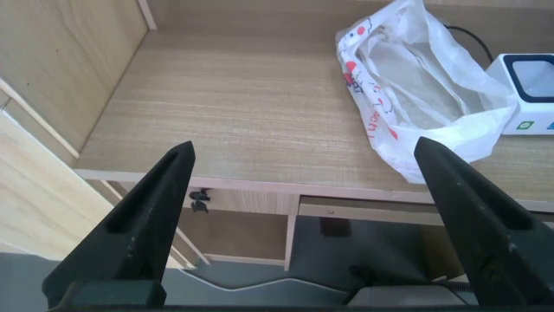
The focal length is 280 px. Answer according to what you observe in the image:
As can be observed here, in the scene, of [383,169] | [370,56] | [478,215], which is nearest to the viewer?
[478,215]

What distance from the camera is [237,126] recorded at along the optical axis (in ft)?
1.43

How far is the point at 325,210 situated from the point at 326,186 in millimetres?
118

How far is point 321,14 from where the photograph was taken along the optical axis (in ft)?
2.00

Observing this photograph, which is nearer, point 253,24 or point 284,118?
point 284,118

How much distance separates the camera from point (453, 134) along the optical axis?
0.33 meters

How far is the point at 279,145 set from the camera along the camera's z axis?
416 millimetres

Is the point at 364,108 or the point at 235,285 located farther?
the point at 235,285

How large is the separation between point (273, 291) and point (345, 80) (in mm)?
754

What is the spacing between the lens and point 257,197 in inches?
17.75

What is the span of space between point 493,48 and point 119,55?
0.68 meters

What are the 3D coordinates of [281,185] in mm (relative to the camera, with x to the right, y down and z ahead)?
(9, 30, 385)

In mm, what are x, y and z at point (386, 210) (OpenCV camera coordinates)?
(177, 76, 461)

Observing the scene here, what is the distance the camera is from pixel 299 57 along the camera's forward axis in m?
0.53

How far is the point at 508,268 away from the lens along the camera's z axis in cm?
7.5

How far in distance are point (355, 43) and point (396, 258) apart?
815 millimetres

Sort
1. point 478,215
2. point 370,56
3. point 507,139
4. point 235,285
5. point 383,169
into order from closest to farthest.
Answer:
point 478,215 → point 383,169 → point 507,139 → point 370,56 → point 235,285

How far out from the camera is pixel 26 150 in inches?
14.48

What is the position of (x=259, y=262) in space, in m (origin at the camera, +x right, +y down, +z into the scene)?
(-0.054, 0.335, 0.977)

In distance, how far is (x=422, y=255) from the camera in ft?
3.37

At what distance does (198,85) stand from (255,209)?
0.749ft

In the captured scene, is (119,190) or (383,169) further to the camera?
(119,190)

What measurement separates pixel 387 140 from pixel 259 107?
0.653 ft
